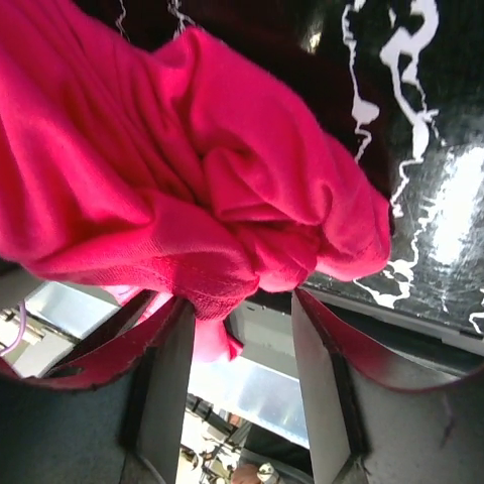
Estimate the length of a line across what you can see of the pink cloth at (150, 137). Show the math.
Real span ≈ 7.8 cm
Edges: (93, 283), (193, 29)
Span in pixels = √((193 - 93)² + (283 - 29)²) = 273 px
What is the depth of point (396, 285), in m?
0.161
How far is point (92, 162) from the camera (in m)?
0.096
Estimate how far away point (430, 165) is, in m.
0.107
